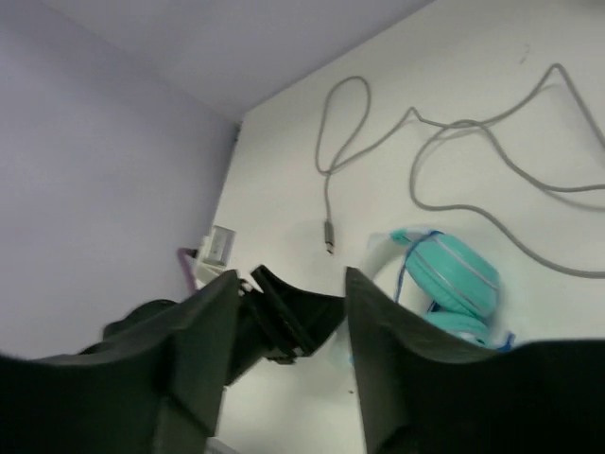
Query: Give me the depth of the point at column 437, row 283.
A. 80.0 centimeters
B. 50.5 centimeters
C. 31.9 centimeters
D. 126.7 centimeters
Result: C
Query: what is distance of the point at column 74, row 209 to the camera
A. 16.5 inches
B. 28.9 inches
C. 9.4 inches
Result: B
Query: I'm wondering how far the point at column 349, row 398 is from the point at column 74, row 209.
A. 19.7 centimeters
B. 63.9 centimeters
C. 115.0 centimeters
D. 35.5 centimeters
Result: B
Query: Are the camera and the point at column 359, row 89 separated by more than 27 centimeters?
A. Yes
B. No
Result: A
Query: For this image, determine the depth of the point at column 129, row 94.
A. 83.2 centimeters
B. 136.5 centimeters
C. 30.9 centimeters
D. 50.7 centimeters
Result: A
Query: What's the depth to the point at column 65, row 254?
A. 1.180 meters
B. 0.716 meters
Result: B
